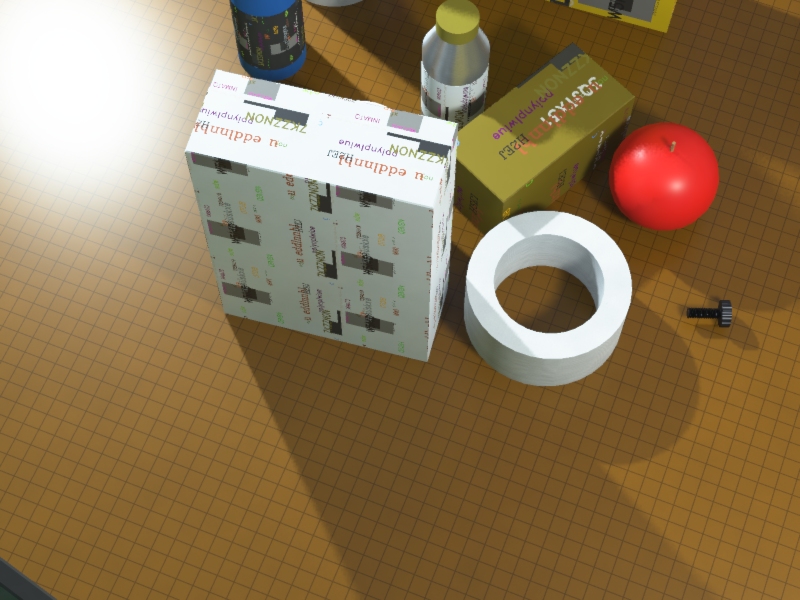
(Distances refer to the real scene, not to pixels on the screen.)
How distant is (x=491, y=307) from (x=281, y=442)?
0.560 ft

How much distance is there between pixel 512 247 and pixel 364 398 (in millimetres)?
147

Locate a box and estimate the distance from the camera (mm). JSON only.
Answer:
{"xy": [539, 139], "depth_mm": 1066}

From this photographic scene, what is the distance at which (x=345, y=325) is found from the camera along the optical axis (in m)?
1.04

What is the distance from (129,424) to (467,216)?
0.28 m

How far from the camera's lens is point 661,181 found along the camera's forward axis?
3.453 feet

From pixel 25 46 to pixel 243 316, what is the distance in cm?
29.5

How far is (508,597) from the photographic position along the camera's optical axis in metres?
0.99

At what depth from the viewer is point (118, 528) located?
3.323 feet

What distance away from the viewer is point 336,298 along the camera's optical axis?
100.9cm

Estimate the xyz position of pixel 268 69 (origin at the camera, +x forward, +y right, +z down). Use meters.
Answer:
(1.153, -0.100, -0.175)

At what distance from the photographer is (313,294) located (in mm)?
1013

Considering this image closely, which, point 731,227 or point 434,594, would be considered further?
point 731,227

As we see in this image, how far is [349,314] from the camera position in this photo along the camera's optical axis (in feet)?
3.37

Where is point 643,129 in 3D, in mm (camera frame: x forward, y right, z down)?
(1077, 173, -121)

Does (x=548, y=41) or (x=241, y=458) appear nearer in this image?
(x=241, y=458)

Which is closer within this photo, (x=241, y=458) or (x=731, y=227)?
(x=241, y=458)

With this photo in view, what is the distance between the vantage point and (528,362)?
102.5cm
